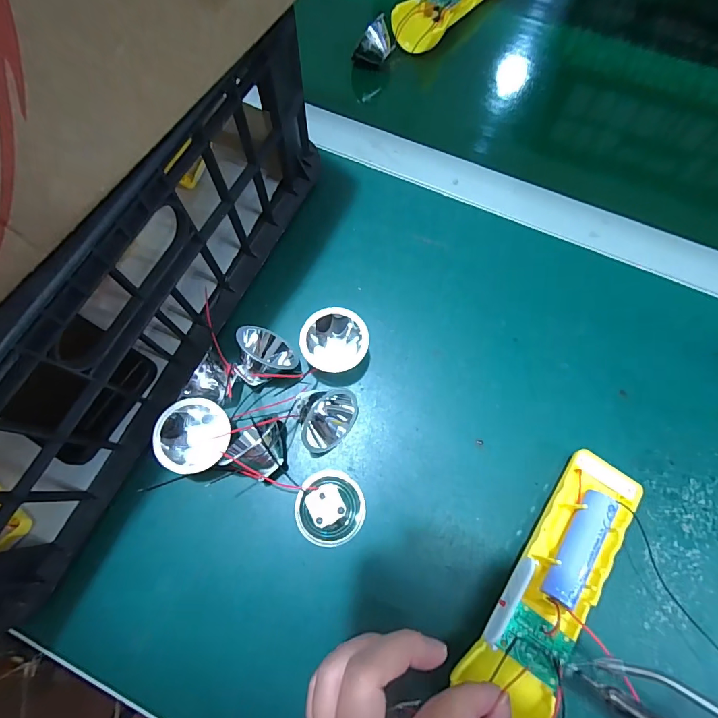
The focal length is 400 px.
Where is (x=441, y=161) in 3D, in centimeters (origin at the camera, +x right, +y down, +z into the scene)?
(7.1, -17.1, 34.4)

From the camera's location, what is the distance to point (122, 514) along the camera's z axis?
251 millimetres

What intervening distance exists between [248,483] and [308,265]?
166mm

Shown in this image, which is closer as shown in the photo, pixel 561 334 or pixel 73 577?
pixel 73 577

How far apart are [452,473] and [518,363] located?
9.5cm

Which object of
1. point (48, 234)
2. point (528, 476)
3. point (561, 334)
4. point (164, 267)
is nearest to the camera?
point (48, 234)

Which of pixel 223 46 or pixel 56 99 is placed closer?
pixel 56 99

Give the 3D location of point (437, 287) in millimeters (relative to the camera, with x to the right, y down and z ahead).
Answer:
(61, -55, 307)

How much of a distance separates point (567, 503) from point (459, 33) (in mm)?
457

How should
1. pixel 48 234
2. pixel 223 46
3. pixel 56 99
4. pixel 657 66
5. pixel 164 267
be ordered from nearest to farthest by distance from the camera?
pixel 56 99 < pixel 48 234 < pixel 223 46 < pixel 164 267 < pixel 657 66

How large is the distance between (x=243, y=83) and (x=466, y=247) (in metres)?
0.191

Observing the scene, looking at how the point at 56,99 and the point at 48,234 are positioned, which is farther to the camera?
the point at 48,234

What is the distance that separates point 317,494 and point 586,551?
0.155 meters

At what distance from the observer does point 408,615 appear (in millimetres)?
240

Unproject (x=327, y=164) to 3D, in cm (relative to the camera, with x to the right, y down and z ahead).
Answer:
(-2.7, -16.4, 33.6)

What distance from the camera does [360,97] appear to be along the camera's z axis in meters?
0.414

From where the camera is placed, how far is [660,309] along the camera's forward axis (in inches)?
11.81

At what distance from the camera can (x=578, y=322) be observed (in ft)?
0.977

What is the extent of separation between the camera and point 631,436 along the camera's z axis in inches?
10.65

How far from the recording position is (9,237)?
0.136m

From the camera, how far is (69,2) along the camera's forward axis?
115 mm

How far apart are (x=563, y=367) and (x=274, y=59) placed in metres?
0.272

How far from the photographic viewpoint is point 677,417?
276mm
